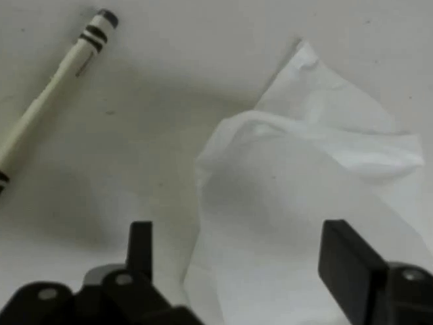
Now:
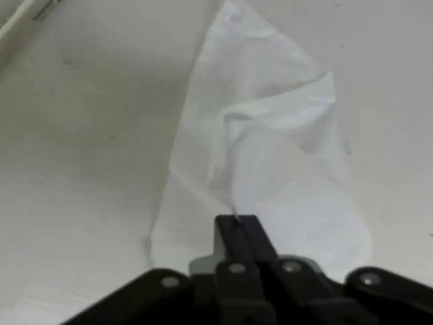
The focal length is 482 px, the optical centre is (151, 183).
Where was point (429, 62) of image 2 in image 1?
out of view
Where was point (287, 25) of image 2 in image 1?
[322, 48]
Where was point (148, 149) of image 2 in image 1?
[197, 191]
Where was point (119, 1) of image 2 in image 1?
[157, 45]
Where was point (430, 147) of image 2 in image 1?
out of view
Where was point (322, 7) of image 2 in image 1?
[355, 25]
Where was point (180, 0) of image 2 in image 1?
[217, 36]
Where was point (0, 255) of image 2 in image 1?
hidden
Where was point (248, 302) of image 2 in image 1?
on the gripper
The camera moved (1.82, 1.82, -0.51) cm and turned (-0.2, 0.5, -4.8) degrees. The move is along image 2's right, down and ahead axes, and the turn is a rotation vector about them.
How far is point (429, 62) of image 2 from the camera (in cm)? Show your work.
Same point in image 1: out of view, so can't triangulate
Estimated depth ~ 27.9 cm
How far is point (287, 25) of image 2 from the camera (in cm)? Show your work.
Same point in image 1: (322, 48)
Lens distortion: small
With the camera's turn undone = (322, 48) rotated by (0.2, -0.5, 4.8) degrees = (328, 61)
Parallax in x = 328 - 287 = 41 px
Pixels from centre = 328 - 151 = 177 px
Depth = (focal length * move right - pixels from centre * move ahead) / parallax = (482 * 1.82 - 177 * (-0.51)) / 41 = (877.24 - (-90.27)) / 41 = 967.51 / 41 = 23.6 cm
